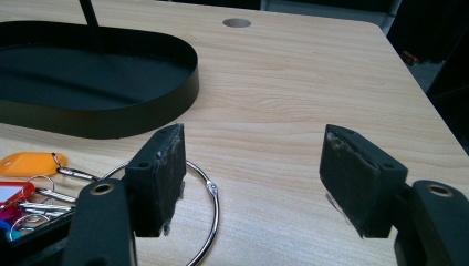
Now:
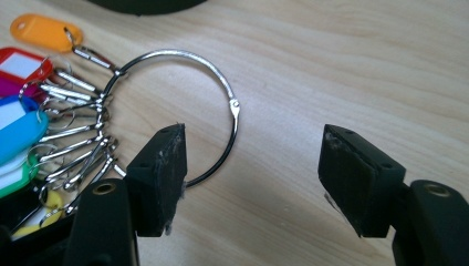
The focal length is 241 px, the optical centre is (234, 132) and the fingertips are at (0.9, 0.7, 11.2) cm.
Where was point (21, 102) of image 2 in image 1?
out of view
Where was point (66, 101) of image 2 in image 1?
[44, 215]
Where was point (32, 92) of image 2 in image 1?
[8, 214]
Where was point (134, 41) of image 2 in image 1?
[115, 157]
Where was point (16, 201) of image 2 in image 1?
out of view
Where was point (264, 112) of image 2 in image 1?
[240, 189]
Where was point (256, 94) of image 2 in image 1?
[228, 177]
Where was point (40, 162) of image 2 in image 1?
out of view
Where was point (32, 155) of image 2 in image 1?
out of view
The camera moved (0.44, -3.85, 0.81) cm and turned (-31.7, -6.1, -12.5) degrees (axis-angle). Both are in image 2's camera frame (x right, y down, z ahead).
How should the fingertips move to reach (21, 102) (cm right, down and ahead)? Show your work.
Same point in image 1: out of view, so can't triangulate
Depth ≈ 13.6 cm
Right of the camera = (x - centre x) × depth / focal length = (21 - 234) × 13.6 / 241 = -12.0 cm
Down from the camera = (y - centre y) × depth / focal length = (102 - 132) × 13.6 / 241 = -1.7 cm
Offset = (right, down, depth) - fingertips = (-12.0, -1.7, 13.6) - (0.9, 0.7, 11.2) = (-12.9, -2.4, 2.4) cm
Between the fingers? no
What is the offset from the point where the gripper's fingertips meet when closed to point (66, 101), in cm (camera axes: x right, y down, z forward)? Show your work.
Same point in image 1: (44, 215)
Lens distortion: small
With the camera's turn undone = (44, 215) rotated by (31.7, 6.1, 12.5) degrees = (82, 39)
Disparity in y = 39 - 101 = -62 px
Pixels from centre = 39 - 132 = -93 px
Depth = (focal length × move down - pixels from centre × move ahead) / disparity = (241 × (-3.85) - (-93) × 0.81) / (-62) = (-927.85 - (-75.33)) / (-62) = -852.52 / (-62) = 13.8 cm
Right of the camera = (x - centre x) × depth / focal length = (66 - 234) × 13.8 / 241 = -9.6 cm
Down from the camera = (y - centre y) × depth / focal length = (101 - 132) × 13.8 / 241 = -1.8 cm
Offset = (right, down, depth) - fingertips = (-9.6, -1.8, 13.8) - (0.9, 0.7, 11.2) = (-10.5, -2.5, 2.6) cm
Between the fingers? no
